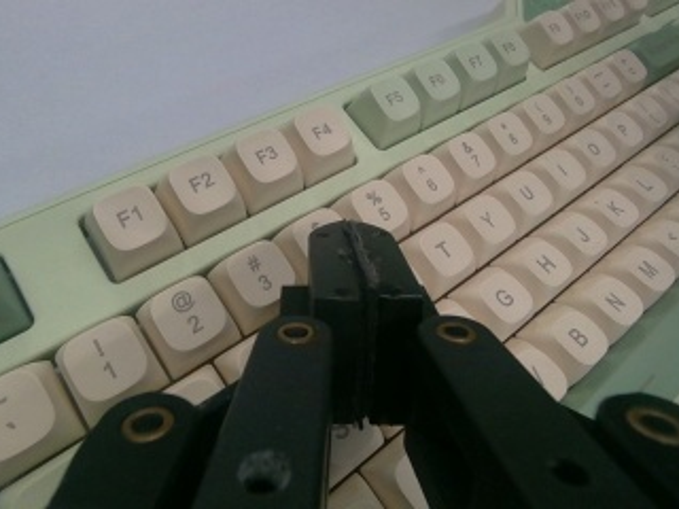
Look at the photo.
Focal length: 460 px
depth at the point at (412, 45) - 9 in
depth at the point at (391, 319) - 3 in
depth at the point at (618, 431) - 2 in
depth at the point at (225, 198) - 4 in
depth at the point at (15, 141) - 6 in
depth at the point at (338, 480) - 4 in
